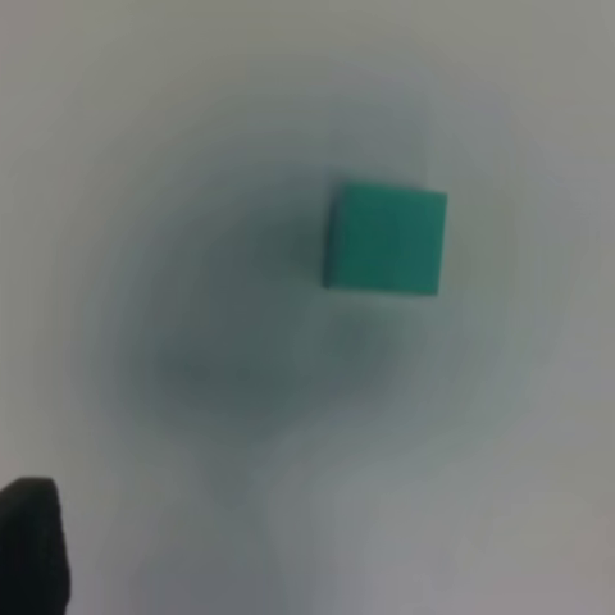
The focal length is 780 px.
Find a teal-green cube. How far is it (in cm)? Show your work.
Location: (387, 240)
Edge pixels: (378, 291), (389, 185)
Size in pixels = sqrt((389 - 378)**2 + (291 - 185)**2) = 107 px
True size ~ 4.2 cm
Distance = focal length * true size / size in pixels = 780 * 4.2 / 107 = 30.6 cm
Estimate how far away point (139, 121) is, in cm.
33.9
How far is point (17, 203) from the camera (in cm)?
33.1
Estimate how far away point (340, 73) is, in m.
0.347
